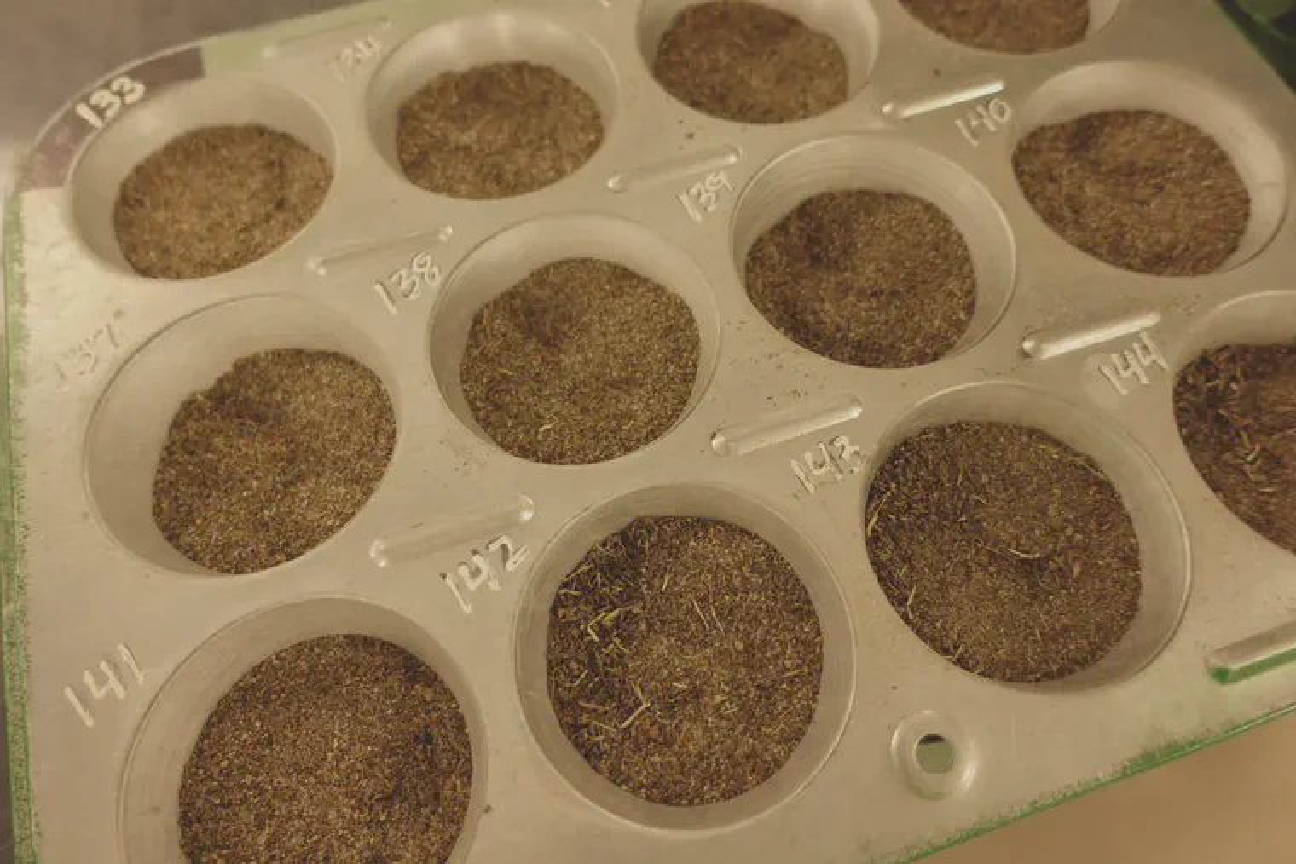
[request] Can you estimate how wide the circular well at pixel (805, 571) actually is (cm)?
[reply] 7.0 cm
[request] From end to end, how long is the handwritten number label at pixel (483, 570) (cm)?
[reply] I'd put the handwritten number label at pixel (483, 570) at 1.8 cm.
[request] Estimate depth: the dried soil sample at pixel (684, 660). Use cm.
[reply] Its depth is about 20.0 cm.
